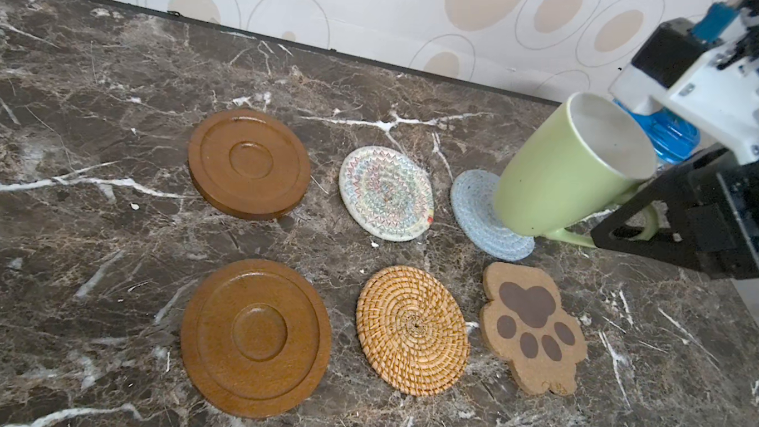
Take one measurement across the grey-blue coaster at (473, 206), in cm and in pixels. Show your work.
Real size ≈ 10.6 cm
Opposite edges: (463, 172), (512, 261)
Size in the image = √((512 - 463)² + (261 - 172)²) = 102 px
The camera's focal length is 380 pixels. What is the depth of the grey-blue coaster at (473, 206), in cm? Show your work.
Distance = focal length · real size / size in the image = 380 · 10.6 / 102 = 39.5 cm
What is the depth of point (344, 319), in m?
0.313
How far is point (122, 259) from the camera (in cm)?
27.7
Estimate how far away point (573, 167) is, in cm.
29.0
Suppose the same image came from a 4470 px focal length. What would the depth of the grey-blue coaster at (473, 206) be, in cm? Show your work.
Distance = focal length · real size / size in the image = 4470 · 10.6 / 102 = 464.5 cm
